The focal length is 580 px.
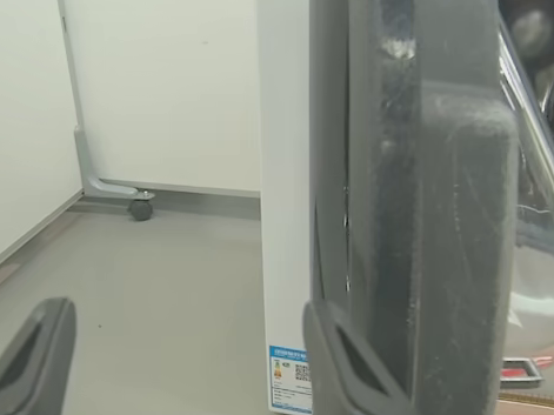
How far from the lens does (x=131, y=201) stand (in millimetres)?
1511

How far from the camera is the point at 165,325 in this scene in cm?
105.7

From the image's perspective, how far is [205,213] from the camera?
5.035ft

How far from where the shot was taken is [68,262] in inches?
51.47

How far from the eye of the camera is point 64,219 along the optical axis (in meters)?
1.55

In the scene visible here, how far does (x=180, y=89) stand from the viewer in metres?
1.33

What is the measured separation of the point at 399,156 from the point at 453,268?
0.03 metres

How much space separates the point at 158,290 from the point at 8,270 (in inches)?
15.51

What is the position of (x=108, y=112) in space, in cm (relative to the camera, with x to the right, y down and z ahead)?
(-40.8, -23.1, 139.3)

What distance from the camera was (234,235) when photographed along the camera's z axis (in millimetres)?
1407

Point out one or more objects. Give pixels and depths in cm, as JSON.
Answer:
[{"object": "blue label", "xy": [288, 379], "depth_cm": 76.9}]

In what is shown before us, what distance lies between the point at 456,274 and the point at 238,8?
1.16 meters

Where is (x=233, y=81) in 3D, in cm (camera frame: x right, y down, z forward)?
(-9.6, -27.2, 129.0)

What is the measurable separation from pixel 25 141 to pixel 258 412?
79.4 centimetres

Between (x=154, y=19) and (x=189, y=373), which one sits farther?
(x=154, y=19)

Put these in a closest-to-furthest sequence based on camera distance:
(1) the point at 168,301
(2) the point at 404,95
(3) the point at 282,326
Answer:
(2) the point at 404,95 → (3) the point at 282,326 → (1) the point at 168,301

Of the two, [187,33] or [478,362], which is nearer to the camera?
[478,362]

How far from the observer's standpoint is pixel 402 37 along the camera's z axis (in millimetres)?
156
